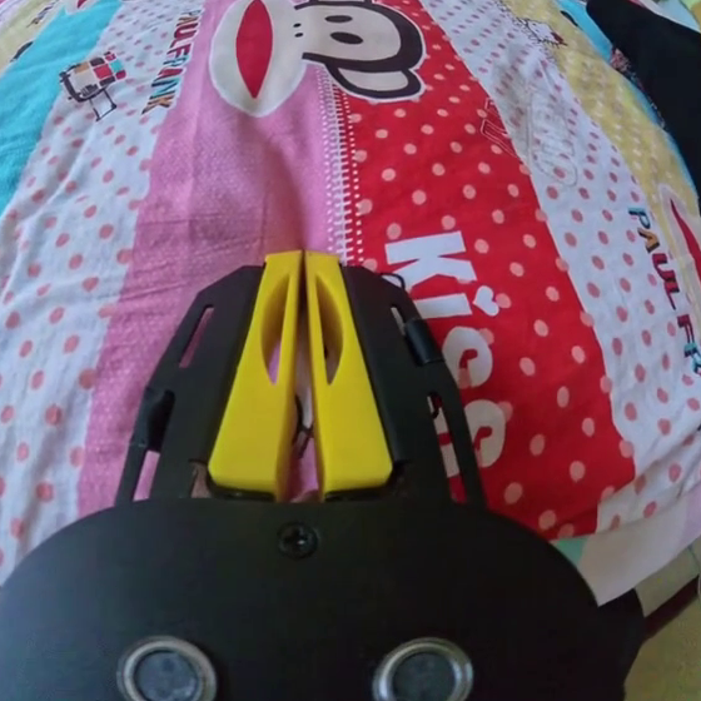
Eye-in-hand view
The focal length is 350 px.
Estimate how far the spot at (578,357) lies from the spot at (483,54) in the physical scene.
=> 21.6 cm
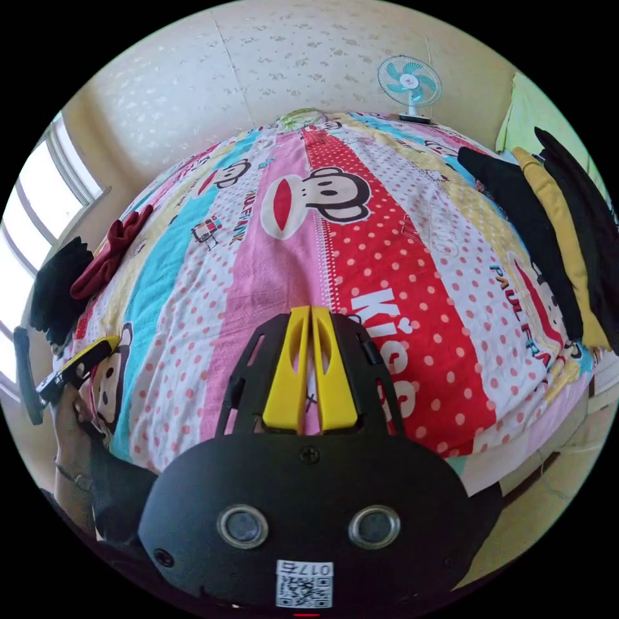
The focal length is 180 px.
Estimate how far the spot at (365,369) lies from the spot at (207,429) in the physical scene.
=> 11.4 cm
